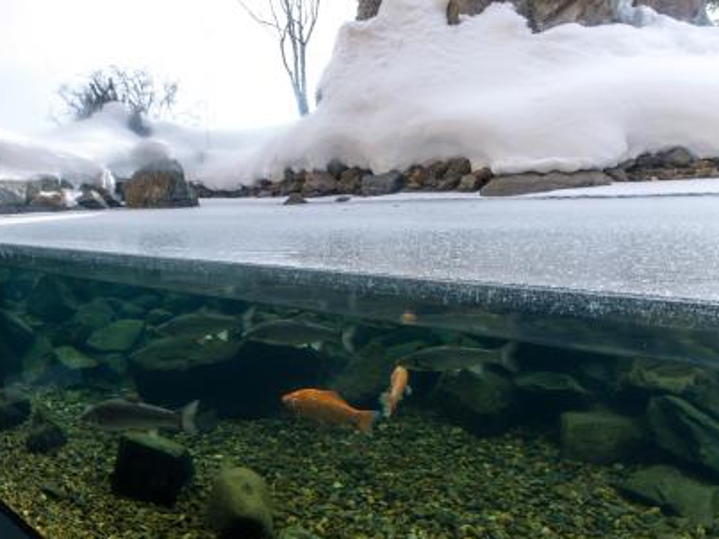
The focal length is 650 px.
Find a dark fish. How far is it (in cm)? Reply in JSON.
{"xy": [459, 357], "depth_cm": 233.6}
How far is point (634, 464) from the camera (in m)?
2.057
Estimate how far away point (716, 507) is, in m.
1.870
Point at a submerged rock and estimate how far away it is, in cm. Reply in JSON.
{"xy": [677, 493], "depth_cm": 191.5}
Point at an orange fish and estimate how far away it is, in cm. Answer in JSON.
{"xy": [329, 409], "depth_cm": 247.0}
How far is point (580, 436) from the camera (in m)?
2.084
